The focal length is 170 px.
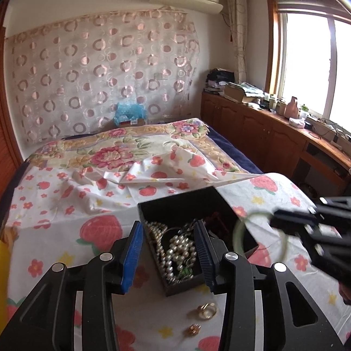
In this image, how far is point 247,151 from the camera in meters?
1.600

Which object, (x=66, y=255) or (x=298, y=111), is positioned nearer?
(x=66, y=255)

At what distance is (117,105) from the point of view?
176.6 centimetres

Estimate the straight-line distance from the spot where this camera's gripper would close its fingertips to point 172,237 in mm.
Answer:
119

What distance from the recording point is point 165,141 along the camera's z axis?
1.159m

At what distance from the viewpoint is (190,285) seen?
0.539 ft

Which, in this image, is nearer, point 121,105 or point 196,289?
point 196,289

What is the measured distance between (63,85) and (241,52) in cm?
210.8

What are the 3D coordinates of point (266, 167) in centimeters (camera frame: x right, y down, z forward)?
(86.0, -8.9, 140.5)

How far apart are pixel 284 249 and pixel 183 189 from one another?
541mm

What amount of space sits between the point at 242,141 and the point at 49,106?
218.0cm

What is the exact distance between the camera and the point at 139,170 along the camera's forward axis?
2.789 feet

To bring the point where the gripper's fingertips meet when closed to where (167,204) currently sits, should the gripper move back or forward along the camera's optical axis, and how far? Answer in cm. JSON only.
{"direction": "forward", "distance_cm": 12.0}

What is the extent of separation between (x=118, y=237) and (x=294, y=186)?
0.456 metres

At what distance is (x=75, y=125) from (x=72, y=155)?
0.945 m

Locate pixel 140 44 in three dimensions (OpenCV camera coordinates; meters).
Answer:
(-0.373, -1.487, 1.419)

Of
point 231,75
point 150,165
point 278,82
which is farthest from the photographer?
point 231,75

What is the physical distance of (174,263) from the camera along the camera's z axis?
0.201m

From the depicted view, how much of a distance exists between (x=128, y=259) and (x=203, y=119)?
7.618 feet

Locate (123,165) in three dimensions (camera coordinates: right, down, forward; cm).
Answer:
(-29.0, -5.8, 89.7)

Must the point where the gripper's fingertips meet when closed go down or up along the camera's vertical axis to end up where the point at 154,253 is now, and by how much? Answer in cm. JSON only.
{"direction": "down", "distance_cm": 4.5}

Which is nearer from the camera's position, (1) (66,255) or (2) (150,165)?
(1) (66,255)

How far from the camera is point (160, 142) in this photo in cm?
113.6

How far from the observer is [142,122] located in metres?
1.789

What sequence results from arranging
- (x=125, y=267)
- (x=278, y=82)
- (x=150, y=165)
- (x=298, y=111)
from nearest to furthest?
(x=125, y=267) < (x=150, y=165) < (x=298, y=111) < (x=278, y=82)

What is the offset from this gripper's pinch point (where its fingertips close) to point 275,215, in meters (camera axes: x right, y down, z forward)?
(0.113, -0.001, 0.021)

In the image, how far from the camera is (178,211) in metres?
0.263
